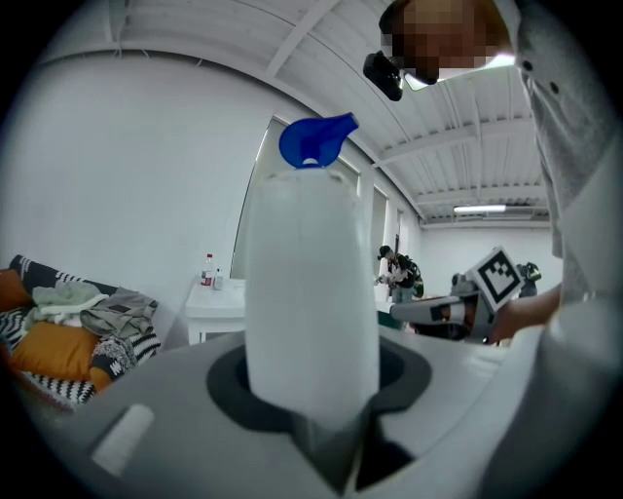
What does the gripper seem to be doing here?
It seems to be grasping or handling a whitish bottle with a blue top.
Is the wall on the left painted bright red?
No, it's white.
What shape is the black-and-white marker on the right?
It is square, with a blocky pattern inside.
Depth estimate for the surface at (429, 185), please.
8 feet.
